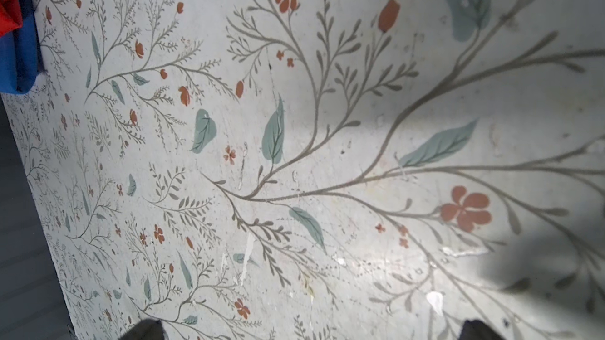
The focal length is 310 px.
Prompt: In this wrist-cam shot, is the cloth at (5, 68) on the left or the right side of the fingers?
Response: The cloth at (5, 68)? left.

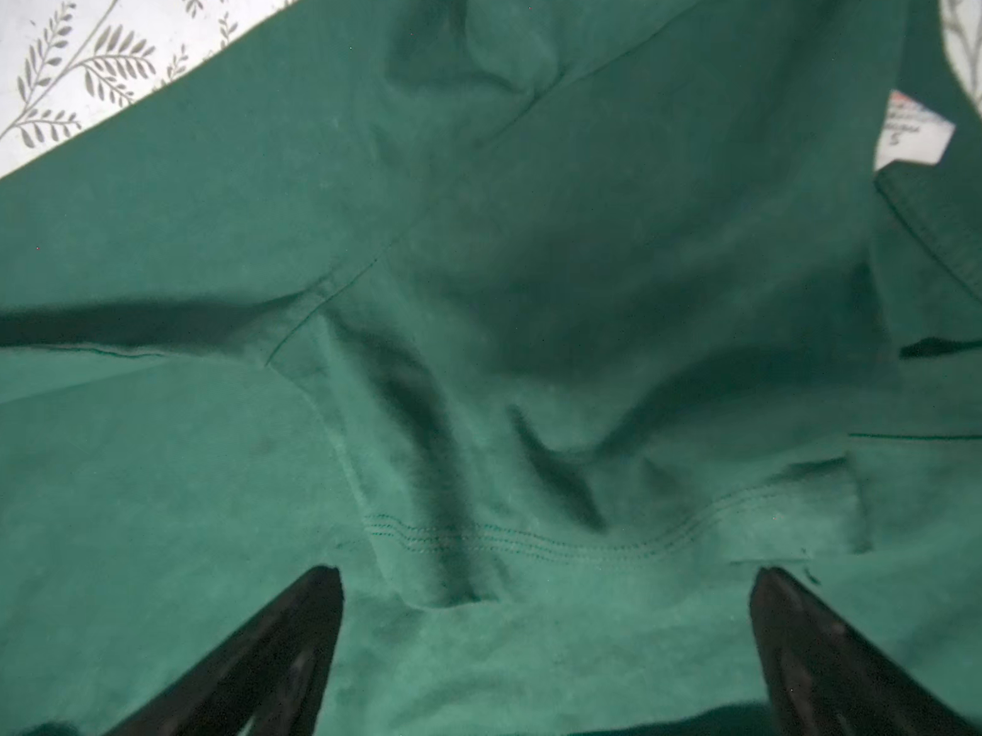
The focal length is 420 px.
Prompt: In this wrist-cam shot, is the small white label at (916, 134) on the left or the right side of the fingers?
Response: The small white label at (916, 134)? right.

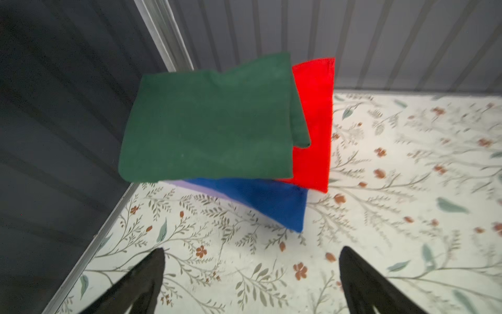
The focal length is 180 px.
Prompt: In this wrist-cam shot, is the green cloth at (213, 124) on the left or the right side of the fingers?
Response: The green cloth at (213, 124)? left.

